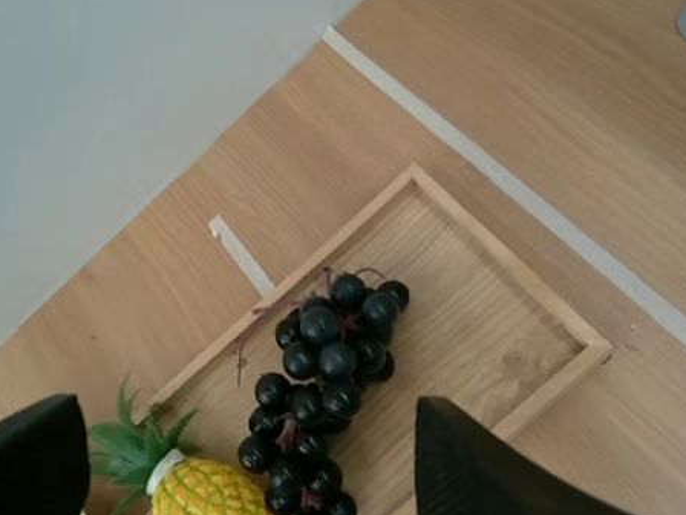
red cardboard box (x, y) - No red cardboard box visible
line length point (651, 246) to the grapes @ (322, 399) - 20.5 cm
